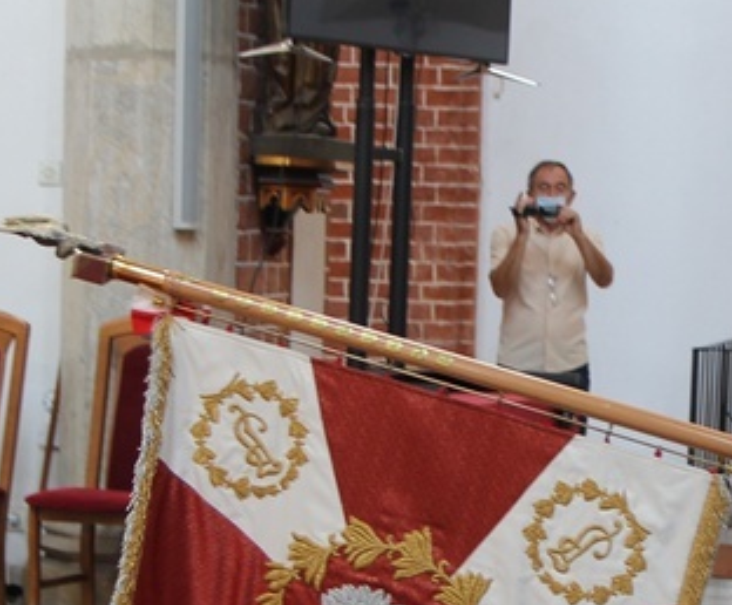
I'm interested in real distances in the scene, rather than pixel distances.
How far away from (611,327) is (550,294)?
2.20 m

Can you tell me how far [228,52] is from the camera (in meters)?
7.57

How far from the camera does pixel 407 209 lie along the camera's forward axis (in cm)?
691

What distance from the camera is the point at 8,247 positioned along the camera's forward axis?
25.1 feet

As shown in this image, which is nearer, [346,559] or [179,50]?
[346,559]

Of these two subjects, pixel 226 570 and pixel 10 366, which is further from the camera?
pixel 10 366

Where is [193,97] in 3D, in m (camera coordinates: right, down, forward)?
(-0.55, -0.65, 7.42)

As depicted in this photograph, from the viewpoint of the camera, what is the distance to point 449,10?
6.93m

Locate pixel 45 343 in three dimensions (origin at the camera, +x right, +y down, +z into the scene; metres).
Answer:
(-1.06, 0.14, 7.64)

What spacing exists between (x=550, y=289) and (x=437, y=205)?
2119mm

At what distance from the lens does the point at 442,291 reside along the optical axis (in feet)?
38.4

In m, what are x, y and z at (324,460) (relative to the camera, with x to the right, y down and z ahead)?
(-0.06, 0.24, 3.43)

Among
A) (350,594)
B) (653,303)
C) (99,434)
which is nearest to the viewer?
(350,594)

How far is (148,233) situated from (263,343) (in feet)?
12.8

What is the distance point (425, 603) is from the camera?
3.37 meters

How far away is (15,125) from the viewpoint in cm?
758

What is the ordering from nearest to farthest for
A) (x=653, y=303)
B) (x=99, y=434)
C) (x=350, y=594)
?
1. (x=350, y=594)
2. (x=99, y=434)
3. (x=653, y=303)

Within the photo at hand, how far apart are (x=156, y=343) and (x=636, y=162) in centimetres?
859

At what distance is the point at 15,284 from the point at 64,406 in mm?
459

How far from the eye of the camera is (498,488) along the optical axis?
3.33 meters

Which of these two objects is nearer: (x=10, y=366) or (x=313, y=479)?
(x=313, y=479)

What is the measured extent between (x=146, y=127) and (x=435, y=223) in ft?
14.9

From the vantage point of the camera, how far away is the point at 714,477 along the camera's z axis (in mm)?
3241
